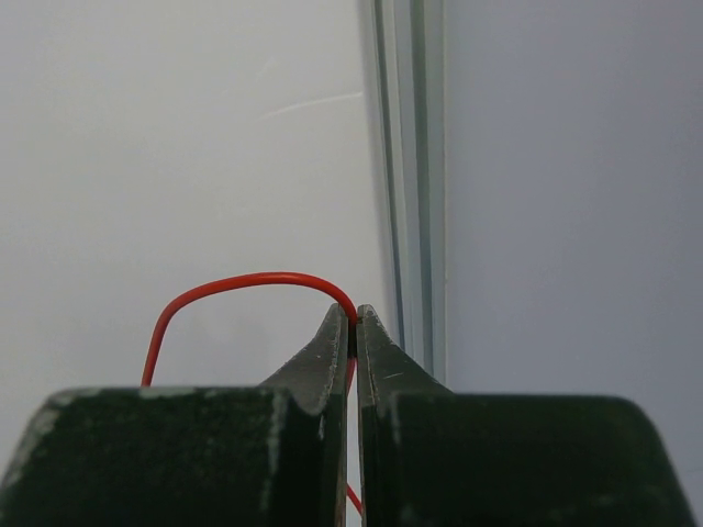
Is the surface at (x=332, y=74) nearer than 10cm to the camera or not?
nope

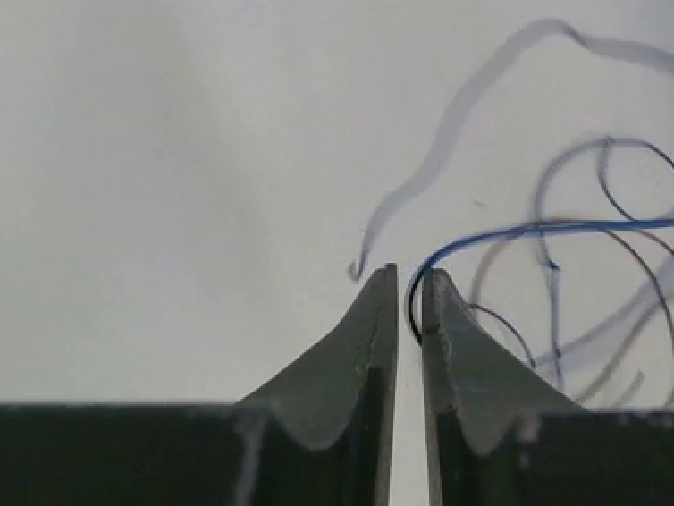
Is the surface at (x=226, y=276) nearer than 20cm to the camera or not?
nope

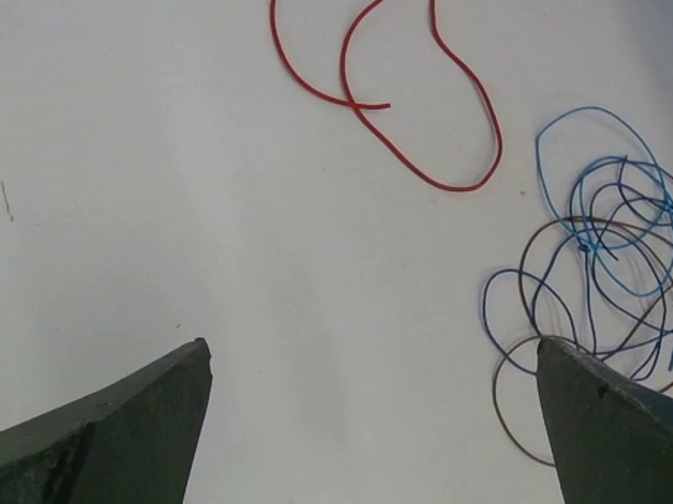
Is the surface at (x=170, y=247) nearer than 70cm to the camera or not?
yep

